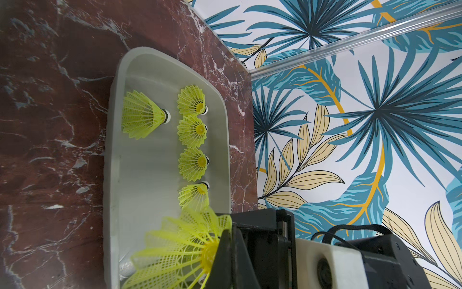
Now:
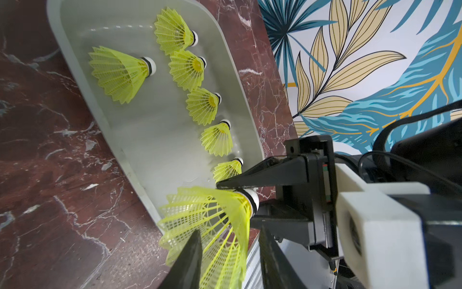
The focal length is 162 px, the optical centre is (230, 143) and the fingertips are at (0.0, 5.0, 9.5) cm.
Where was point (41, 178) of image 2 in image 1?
[10, 180]
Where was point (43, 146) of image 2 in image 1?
[36, 148]
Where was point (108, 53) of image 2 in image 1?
[143, 98]
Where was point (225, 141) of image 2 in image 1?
[200, 202]
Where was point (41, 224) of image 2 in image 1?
out of view
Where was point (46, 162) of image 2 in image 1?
[27, 166]
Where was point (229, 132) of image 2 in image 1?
[207, 193]
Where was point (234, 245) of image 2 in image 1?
out of view
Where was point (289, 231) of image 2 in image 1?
out of view
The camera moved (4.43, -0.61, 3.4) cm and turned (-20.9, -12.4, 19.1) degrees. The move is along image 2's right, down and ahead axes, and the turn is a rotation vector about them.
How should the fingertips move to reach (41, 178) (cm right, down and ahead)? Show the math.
In image 1: (10, 180)
Lens distortion: small
Corrected for the turn = (10, 180) rotated by (20.9, 12.4, -19.1) degrees = (106, 167)
Shift in x = 106 - 41 = 65 px
Pixels from centre = 106 - 230 = -124 px
Depth = (focal length × move right - pixels from centre × move ahead) / shift = (162 × 4.43 - (-124) × 3.4) / 65 = (717.66 - (-421.6)) / 65 = 1139.26 / 65 = 17.5 cm
Right of the camera ≈ -20.5 cm
Down from the camera ≈ 3.5 cm
From the fingertips = (right, down, depth) - fingertips = (-20.5, 3.5, 17.5) - (0.0, 5.0, 9.5) = (-20.5, -1.5, 8.0) cm
If I closed now, would that point be between the fingertips? no
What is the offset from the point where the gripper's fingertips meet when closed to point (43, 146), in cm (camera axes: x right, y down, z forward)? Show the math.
In image 1: (36, 148)
Lens distortion: small
Corrected for the turn = (36, 148) rotated by (20.9, 12.4, -19.1) degrees = (106, 140)
Shift in x = 106 - 43 = 63 px
Pixels from centre = 106 - 230 = -124 px
Depth = (focal length × move right - pixels from centre × move ahead) / shift = (162 × 4.43 - (-124) × 3.4) / 63 = (717.66 - (-421.6)) / 63 = 1139.26 / 63 = 18.1 cm
Right of the camera ≈ -21.0 cm
Down from the camera ≈ 0.2 cm
From the fingertips = (right, down, depth) - fingertips = (-21.0, 0.2, 18.1) - (0.0, 5.0, 9.5) = (-21.0, -4.8, 8.6) cm
If I closed now, would that point be between the fingertips? no
